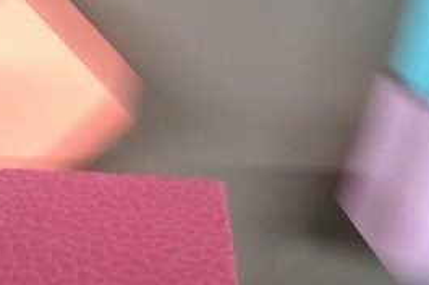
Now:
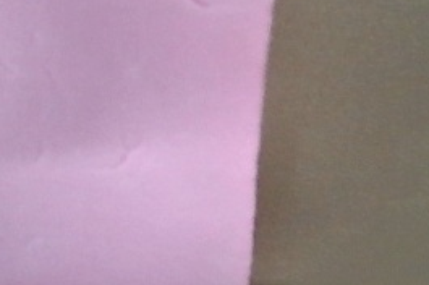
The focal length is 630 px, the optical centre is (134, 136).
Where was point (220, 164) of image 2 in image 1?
out of view
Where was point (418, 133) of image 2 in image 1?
out of view
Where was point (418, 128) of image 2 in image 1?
out of view
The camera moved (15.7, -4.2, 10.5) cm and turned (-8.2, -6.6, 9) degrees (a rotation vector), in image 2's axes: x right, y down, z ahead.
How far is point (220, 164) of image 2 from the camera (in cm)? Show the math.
Same point in image 1: out of view, so can't triangulate
Estimated depth ≈ 9.3 cm
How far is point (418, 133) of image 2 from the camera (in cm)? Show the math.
Same point in image 1: out of view, so can't triangulate
Estimated depth ≈ 15.5 cm
